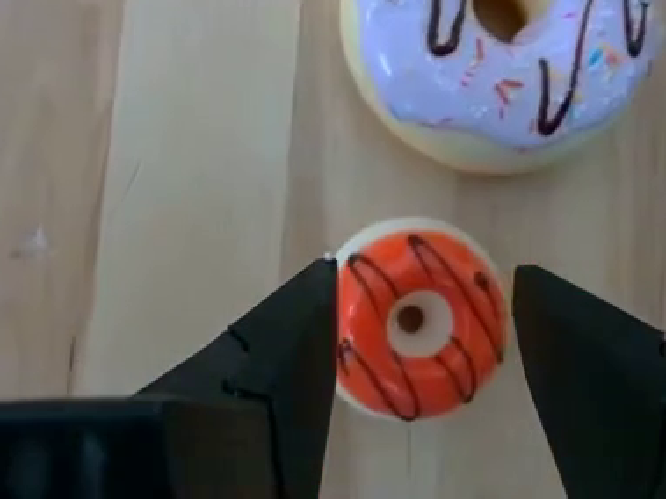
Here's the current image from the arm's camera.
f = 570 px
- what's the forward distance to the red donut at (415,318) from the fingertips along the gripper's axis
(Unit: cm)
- Roughly 2.0 cm
